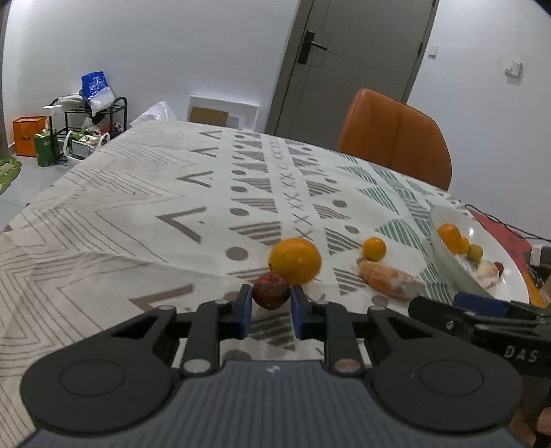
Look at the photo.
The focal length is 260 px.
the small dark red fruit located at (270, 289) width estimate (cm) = 2
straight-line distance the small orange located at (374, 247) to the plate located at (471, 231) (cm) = 24
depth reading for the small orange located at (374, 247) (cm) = 24
